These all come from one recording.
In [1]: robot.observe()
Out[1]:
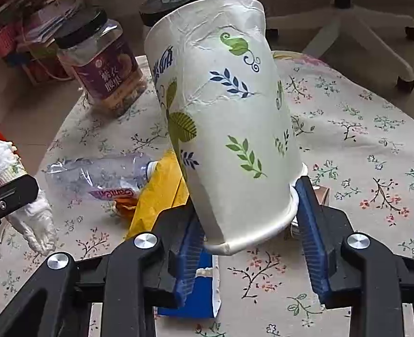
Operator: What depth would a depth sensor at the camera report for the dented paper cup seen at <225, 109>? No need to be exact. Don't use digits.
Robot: Nine centimetres.
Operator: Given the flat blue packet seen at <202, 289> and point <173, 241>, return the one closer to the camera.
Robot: Point <173, 241>.
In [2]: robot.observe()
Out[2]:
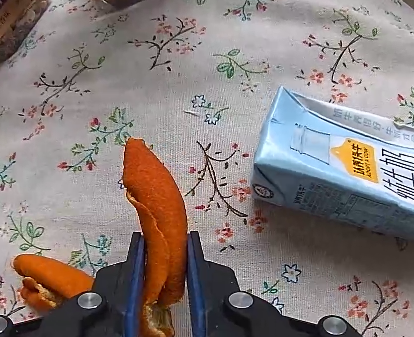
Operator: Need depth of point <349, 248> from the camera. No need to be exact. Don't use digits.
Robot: Fourteen centimetres.
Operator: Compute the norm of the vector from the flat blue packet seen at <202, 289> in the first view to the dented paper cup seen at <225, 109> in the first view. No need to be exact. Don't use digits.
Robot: Twenty-one centimetres.
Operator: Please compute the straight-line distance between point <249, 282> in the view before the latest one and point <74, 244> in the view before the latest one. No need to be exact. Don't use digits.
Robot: Twenty-two centimetres.
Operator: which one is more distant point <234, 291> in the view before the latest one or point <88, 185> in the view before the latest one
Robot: Point <88, 185> in the view before the latest one.
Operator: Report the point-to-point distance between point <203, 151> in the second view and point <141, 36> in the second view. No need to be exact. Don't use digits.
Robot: Eleven centimetres.
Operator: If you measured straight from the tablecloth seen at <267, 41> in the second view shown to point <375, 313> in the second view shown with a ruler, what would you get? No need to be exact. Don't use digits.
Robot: Seventeen centimetres.
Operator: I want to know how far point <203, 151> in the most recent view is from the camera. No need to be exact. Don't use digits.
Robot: Seventeen centimetres.
